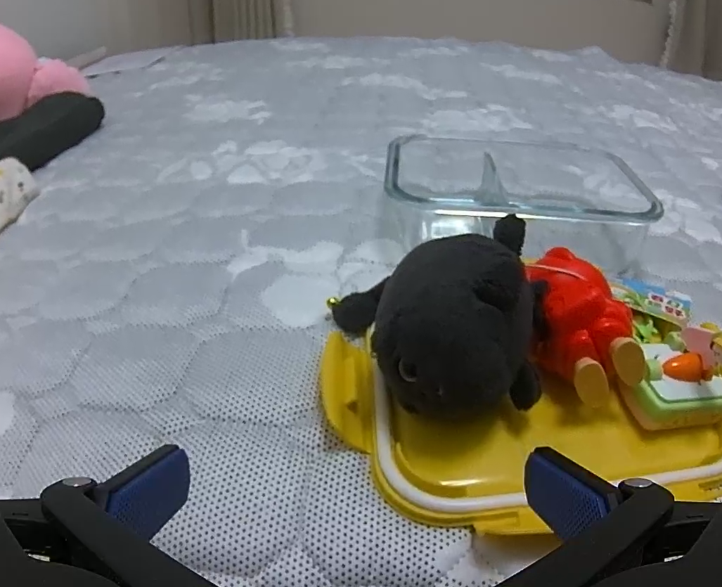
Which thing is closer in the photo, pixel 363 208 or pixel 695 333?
pixel 695 333

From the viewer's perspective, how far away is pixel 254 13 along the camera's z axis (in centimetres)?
195.9

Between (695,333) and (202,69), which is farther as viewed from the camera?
(202,69)

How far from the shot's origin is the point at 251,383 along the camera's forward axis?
255mm

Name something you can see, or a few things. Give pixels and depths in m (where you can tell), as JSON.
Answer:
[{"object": "green carrot toy", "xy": [684, 385], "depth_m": 0.214}, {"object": "yellow lid tray", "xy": [453, 464], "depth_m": 0.210}, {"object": "clear divided glass container", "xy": [517, 189]}, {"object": "black plush", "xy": [453, 337], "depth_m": 0.195}]

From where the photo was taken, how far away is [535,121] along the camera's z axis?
64.6 cm

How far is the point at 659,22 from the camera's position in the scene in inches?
71.97

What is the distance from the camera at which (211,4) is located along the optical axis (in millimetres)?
1945

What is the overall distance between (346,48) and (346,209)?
878mm

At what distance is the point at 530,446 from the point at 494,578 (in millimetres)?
65

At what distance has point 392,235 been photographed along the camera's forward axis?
0.376 meters

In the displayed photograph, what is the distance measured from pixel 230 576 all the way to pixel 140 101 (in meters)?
0.820

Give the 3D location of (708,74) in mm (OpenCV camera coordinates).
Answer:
(1508, -976, 1783)

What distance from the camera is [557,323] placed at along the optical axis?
0.747 feet

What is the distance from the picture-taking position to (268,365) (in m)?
0.266

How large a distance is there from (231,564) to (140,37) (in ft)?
5.905

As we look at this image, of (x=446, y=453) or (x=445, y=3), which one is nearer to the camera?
(x=446, y=453)

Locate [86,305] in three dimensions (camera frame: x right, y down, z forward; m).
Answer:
(-0.180, 0.006, 0.314)
